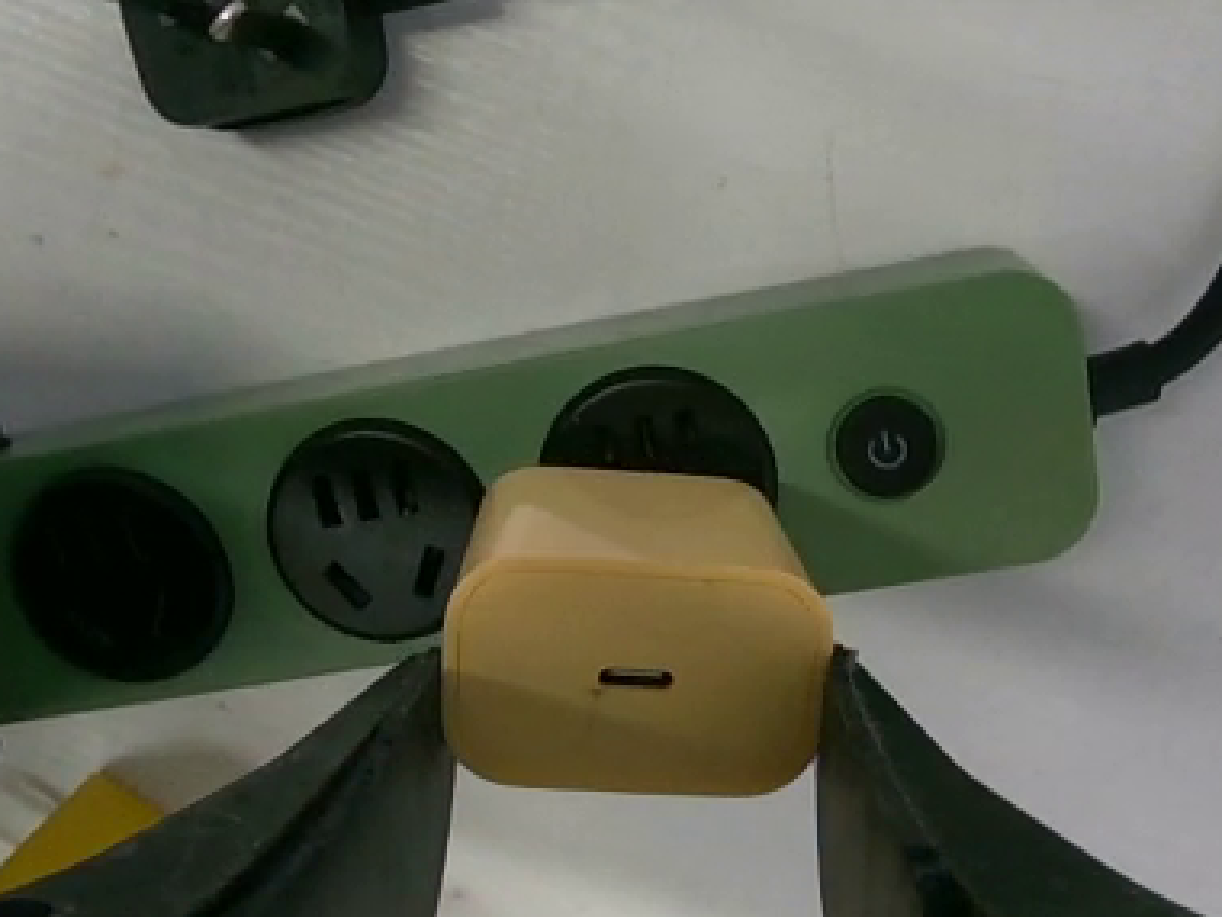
**Question:** Suppose a coordinate system puts the power button at pixel (885,439) at a lower x than the plug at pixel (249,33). Toward which image side, left or right, does x increase?
**Answer:** Left.

**Question:** If the gripper ignored the item closer to the image's bottom edge, which of the yellow cube adapter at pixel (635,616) or the plug would it pick?
**Answer:** The plug.

**Question:** A horizontal scan of the image sees the power button at pixel (885,439) before the plug. At which edge, left or right, does the scan finish?
**Answer:** Left.

**Question:** To photograph it on a seamless paper sweep, which of the yellow cube adapter or the power button at pixel (885,439) would need the longer sheet?
**Answer:** The yellow cube adapter.

**Question:** Which would use up more space in a suitcase: the yellow cube adapter or the power button at pixel (885,439)?
**Answer:** The yellow cube adapter.

**Question:** Reading the image from its top edge downward, does the power button at pixel (885,439) come after the plug?
**Answer:** Yes.

